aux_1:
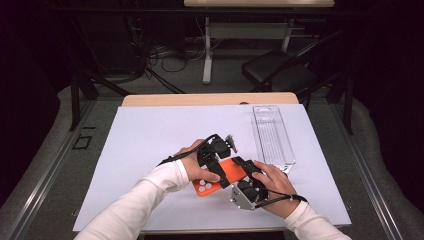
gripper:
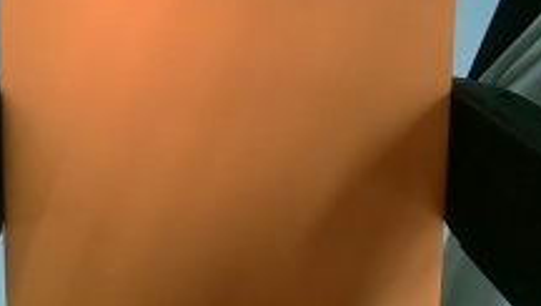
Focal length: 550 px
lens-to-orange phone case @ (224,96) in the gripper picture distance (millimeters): 83
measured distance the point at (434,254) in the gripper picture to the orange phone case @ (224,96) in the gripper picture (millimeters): 43
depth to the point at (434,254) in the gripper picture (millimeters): 94
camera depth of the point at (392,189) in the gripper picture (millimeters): 90
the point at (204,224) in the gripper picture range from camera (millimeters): 85
